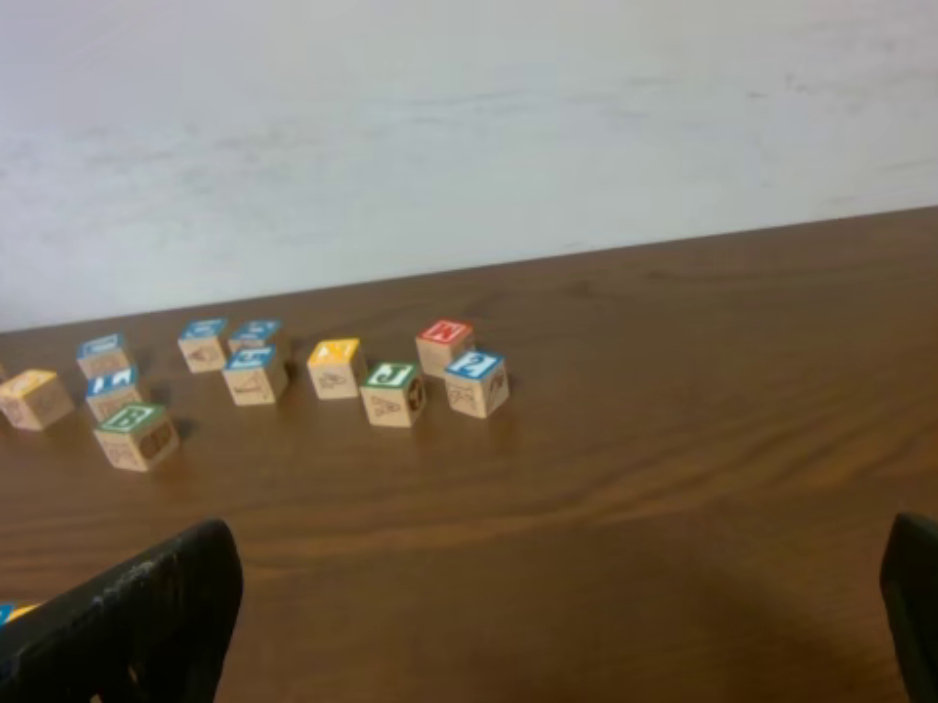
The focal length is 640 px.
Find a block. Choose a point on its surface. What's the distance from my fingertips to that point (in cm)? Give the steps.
Where the fingertips would meet: at (549, 581), depth ~ 9.5 cm
Block: at (137, 436), depth ~ 38.6 cm
Forward = object depth - fingertip depth = 38.6 - 9.5 = 29.1 cm
Right of the fingertips ~ -25.3 cm
Down from the fingertips ~ 1.9 cm
Distance = sqrt(forward**2 + right**2 + down**2) = sqrt(29.1**2 + (-25.3)**2 + 1.9**2) = 38.6 cm
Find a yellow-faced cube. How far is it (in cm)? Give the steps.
Pixel: (34, 399)
Edge pixels: (19, 375), (48, 424)
Span in the image = sqrt((48 - 19)**2 + (424 - 375)**2) = 57 px
Physical span ~ 4.1 cm
Distance from the camera = focal length * physical span / span in the image = 640 * 4.1 / 57 = 46.0 cm
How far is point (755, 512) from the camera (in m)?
0.319
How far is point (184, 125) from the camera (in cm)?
52.9
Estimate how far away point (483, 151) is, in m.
0.580
